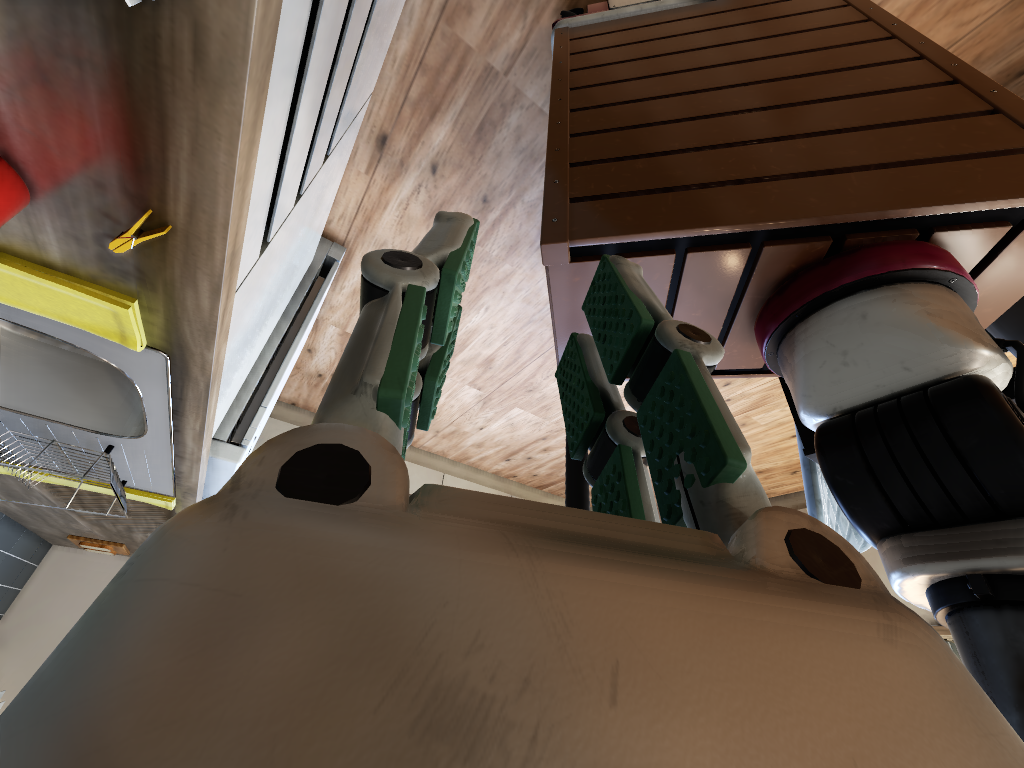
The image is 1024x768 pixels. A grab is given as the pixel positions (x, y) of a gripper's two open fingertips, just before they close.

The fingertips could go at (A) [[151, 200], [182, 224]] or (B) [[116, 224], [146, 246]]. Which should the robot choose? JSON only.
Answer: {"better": "B", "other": "misses"}

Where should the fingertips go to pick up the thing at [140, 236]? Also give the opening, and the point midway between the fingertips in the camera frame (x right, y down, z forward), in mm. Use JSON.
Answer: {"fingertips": [[115, 215], [158, 247]], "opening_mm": 35, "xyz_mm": [-338, -137, 361]}

